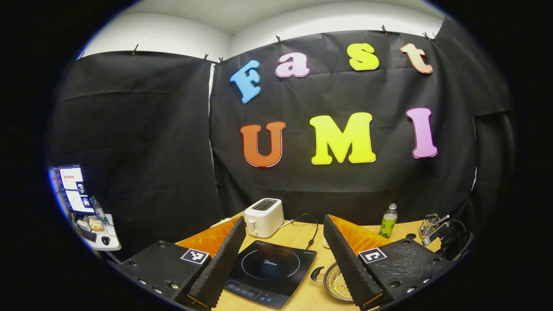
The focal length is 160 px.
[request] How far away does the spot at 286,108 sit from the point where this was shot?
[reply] 0.865 metres
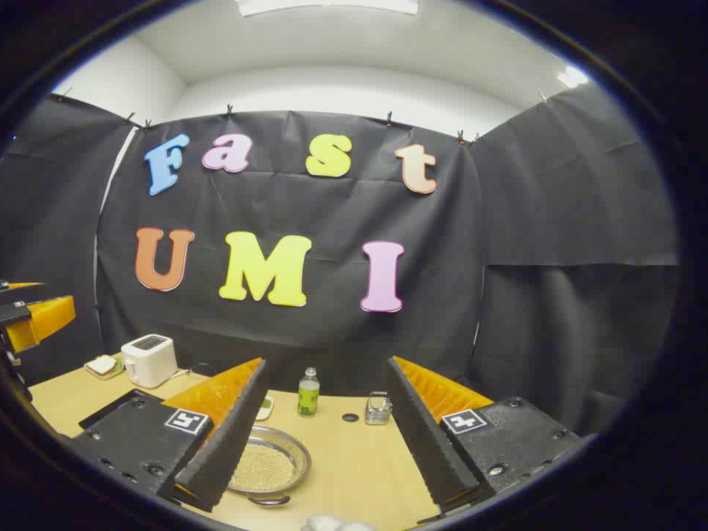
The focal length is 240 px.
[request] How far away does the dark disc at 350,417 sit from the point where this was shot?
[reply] 0.622 metres
